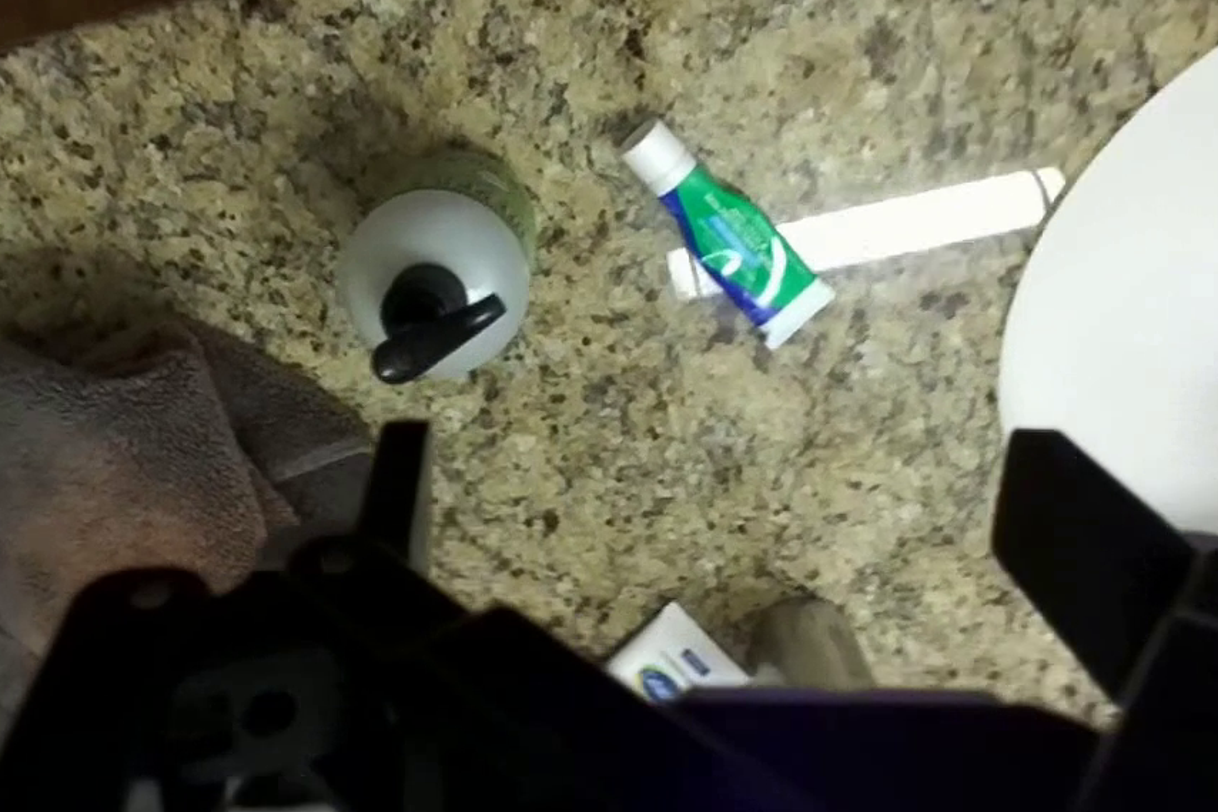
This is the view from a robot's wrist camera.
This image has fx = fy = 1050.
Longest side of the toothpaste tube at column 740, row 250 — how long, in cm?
11.6

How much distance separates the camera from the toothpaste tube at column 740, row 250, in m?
0.456

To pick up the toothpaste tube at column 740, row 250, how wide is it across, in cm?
3.3

